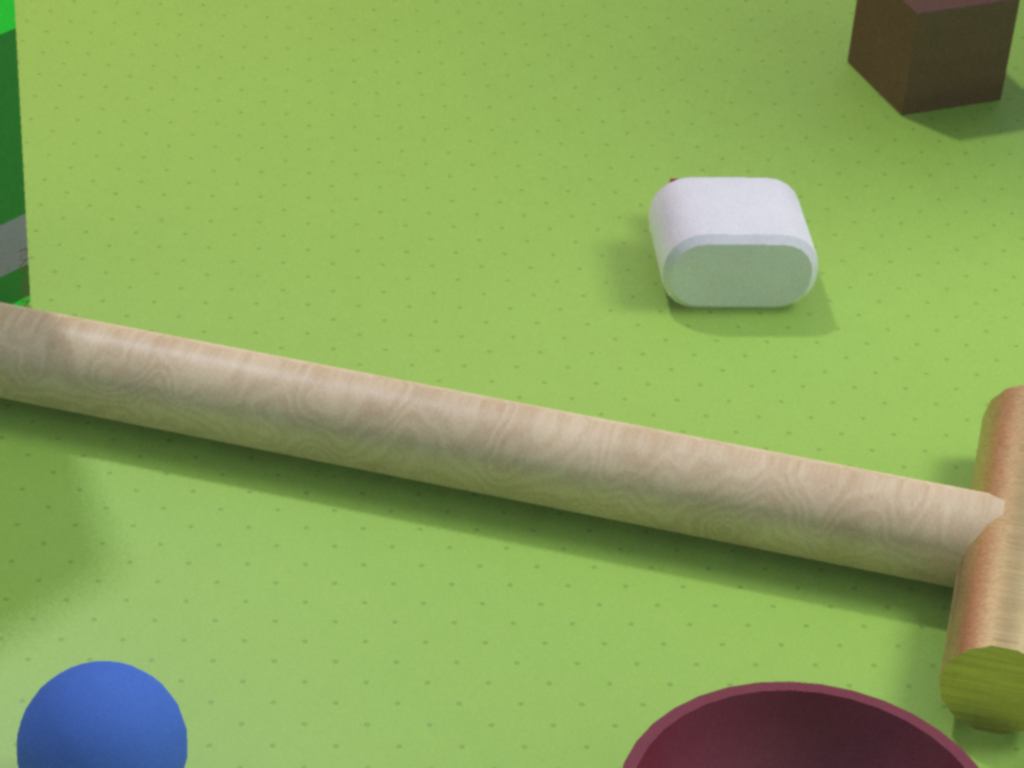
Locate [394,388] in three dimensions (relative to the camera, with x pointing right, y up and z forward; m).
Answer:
(-0.030, -0.001, 0.679)

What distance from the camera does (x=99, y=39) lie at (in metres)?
0.87

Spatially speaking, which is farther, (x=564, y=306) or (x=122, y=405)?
(x=564, y=306)

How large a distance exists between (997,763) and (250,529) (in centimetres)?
19.5

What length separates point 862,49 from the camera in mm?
882

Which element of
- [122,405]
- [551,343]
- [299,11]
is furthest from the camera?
[299,11]

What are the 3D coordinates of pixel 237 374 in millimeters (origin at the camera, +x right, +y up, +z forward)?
(-71, 2, 682)

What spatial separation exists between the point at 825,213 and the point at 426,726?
0.872ft

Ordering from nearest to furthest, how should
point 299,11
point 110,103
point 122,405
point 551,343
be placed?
point 122,405 < point 551,343 < point 110,103 < point 299,11

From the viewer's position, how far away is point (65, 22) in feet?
2.89

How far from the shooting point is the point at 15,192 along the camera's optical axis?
72.1 centimetres

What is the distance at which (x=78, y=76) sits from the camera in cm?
85.3

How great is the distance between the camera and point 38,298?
29.45 inches

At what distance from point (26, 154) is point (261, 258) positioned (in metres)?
0.09

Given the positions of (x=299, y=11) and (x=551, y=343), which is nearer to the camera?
(x=551, y=343)

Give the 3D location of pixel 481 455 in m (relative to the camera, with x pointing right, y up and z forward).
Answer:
(-0.008, -0.018, 0.670)

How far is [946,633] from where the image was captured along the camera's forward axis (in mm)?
653

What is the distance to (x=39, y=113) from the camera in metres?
0.83

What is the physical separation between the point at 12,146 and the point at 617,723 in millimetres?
235

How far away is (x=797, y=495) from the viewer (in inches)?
25.89

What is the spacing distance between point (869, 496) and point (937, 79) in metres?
0.25

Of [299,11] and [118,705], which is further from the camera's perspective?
[299,11]

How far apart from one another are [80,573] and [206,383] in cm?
6.3
